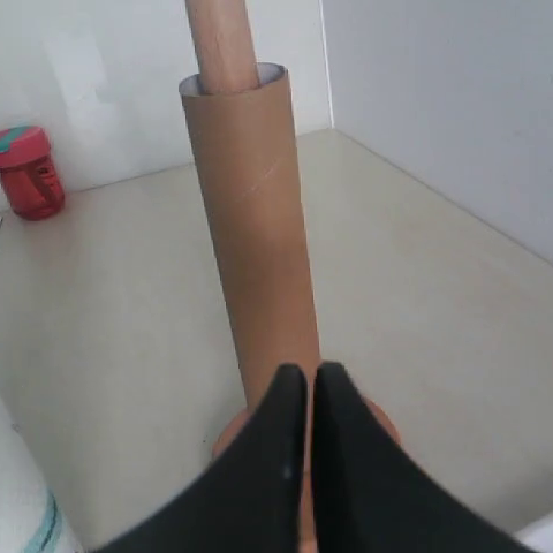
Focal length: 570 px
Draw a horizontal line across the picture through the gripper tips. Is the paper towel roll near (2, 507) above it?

no

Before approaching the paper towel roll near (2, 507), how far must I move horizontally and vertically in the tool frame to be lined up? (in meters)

0.143 left; 0.132 down

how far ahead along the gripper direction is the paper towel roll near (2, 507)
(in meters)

0.108

